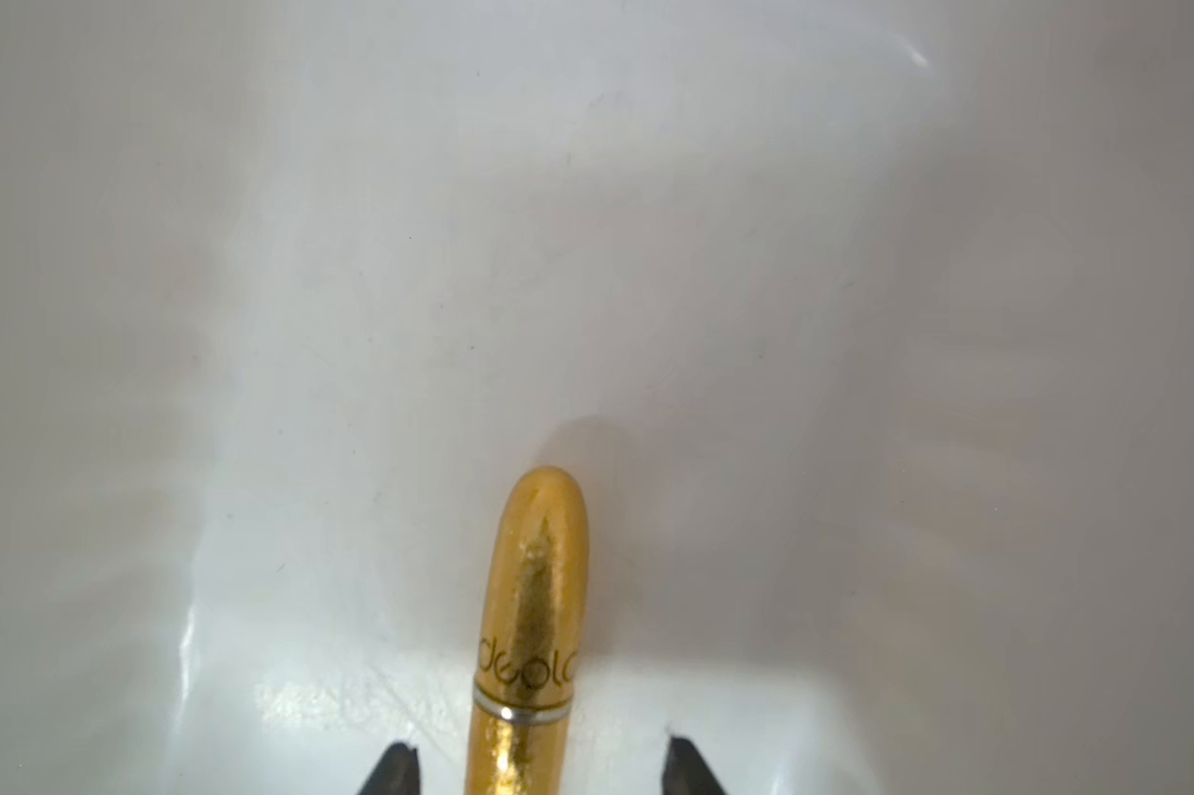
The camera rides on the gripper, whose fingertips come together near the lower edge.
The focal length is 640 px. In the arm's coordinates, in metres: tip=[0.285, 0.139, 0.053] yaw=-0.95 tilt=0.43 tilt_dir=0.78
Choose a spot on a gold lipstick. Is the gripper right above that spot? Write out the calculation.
Gold lipstick: at (515, 738)
Where the gripper would land: (562, 704)
Error right in the image ≈ -0.009 m
Error up in the image ≈ -0.006 m
Image right, in the arm's axes = (cos(yaw), sin(yaw)) = (cos(-0.95), sin(-0.95)) = (0.582, -0.813)
Image up, in the arm's axes = (-sin(yaw), cos(yaw)) = (0.813, 0.582)
Move = error right · image right + error up · image up = -0.009 · (0.582, -0.813) + (-0.006) · (0.813, 0.582) = (-0.010, 0.004) m
Goal = tip + move = (0.285, 0.139) + (-0.010, 0.004) = (0.275, 0.143) m
Distance to move = √((-0.010)² + 0.004²) = 0.011 m
Lined up (within 0.02 m)? 0.011 < 0.02, so yes
